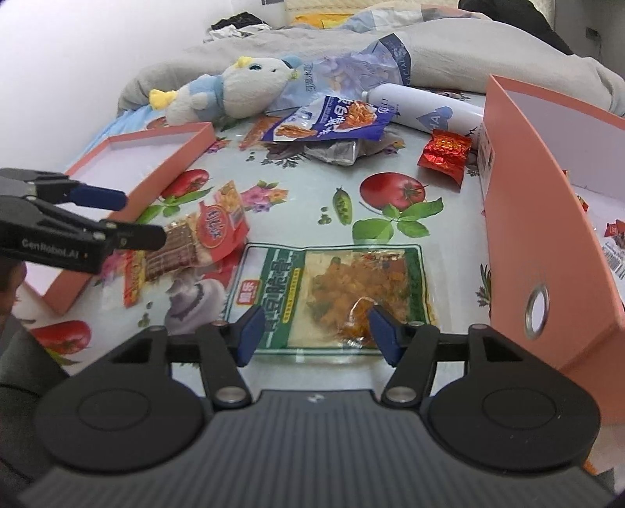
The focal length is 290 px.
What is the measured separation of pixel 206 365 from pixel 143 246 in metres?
0.144

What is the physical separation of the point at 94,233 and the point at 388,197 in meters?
0.254

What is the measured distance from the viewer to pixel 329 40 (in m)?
0.618

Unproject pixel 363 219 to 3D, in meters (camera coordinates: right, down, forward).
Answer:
(0.043, -0.021, 0.265)

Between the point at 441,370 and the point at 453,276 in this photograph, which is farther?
the point at 453,276

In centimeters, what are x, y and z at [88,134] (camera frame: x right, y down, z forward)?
(-101.8, -47.4, 92.2)

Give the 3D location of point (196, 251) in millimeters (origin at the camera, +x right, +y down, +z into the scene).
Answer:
(-110, 9, 249)

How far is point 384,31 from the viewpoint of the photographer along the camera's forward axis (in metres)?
0.726

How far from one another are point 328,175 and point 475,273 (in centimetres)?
19.2

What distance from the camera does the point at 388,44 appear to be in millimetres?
401

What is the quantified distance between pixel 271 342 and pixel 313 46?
0.661 metres

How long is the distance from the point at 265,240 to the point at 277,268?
3.6 centimetres

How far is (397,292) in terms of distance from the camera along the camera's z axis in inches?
7.93

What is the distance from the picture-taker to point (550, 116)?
23.0 centimetres

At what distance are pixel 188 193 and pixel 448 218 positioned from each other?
0.972 ft

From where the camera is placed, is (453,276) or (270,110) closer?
(453,276)

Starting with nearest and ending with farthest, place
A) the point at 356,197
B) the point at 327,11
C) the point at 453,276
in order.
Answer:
the point at 453,276 → the point at 356,197 → the point at 327,11

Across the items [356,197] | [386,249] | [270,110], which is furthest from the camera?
[270,110]

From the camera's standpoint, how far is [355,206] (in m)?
0.279

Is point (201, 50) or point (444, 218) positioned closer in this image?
point (444, 218)

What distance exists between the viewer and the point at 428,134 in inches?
14.69

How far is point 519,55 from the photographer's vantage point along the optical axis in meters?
0.464

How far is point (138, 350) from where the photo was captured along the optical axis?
0.236 feet
